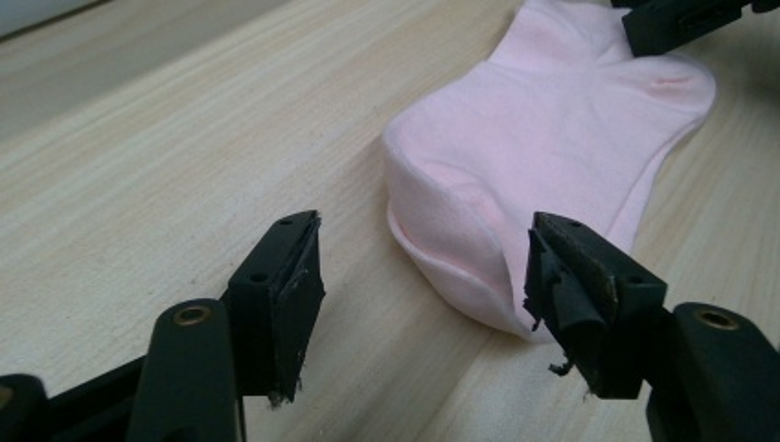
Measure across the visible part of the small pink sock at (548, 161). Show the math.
Real size: about 8.7 cm
Opposite edges: (458, 81), (633, 236)
Size in the image = sqrt((633 - 458)^2 + (236 - 81)^2) = 234 px
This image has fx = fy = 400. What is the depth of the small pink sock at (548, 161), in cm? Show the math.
Distance from the camera = focal length * real size / size in the image = 400 * 8.7 / 234 = 14.9 cm
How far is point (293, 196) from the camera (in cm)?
13.3
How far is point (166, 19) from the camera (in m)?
0.161
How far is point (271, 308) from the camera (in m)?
0.065
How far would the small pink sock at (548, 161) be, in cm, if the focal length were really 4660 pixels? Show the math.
Distance from the camera = focal length * real size / size in the image = 4660 * 8.7 / 234 = 173.3 cm
